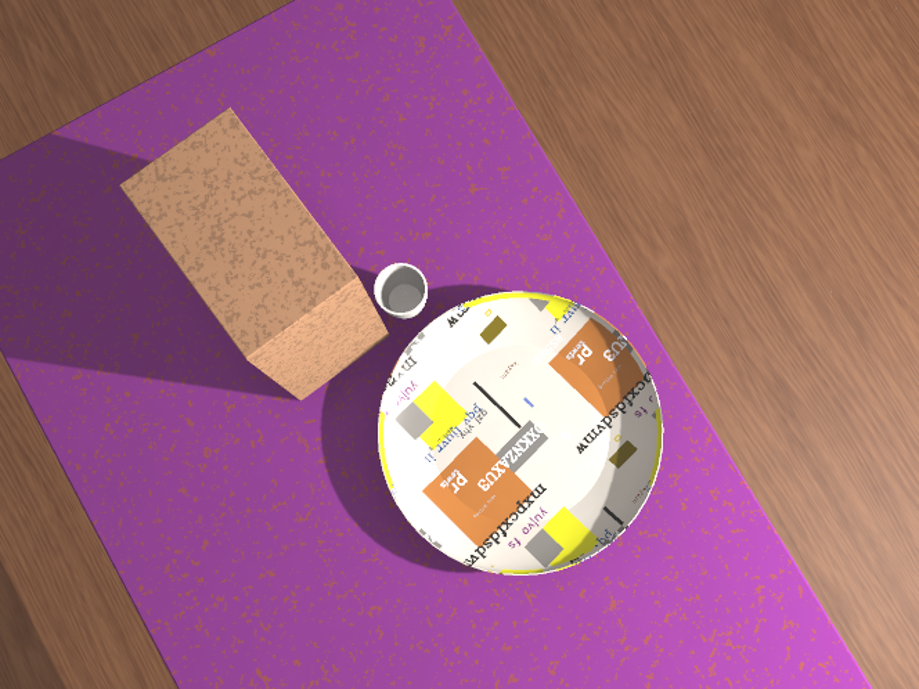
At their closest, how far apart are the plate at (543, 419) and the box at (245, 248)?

Approximately 23 millimetres

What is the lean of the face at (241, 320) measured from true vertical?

Approximately 90 degrees

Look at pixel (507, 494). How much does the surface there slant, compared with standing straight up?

Approximately 90 degrees

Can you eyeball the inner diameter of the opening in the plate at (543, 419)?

Approximately 245 millimetres

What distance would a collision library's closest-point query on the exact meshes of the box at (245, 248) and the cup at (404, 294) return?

Approximately 7 millimetres

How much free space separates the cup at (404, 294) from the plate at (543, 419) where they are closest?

Approximately 14 millimetres

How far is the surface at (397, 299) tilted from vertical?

Approximately 88 degrees

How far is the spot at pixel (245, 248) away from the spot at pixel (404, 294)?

Approximately 241 millimetres

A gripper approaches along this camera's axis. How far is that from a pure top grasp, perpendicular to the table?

Approximately 10 degrees

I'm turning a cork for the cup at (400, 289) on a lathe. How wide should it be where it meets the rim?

Approximately 42 millimetres

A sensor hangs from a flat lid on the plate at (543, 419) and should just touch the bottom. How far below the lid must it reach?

Approximately 24 millimetres

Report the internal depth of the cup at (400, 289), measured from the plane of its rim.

Approximately 45 millimetres

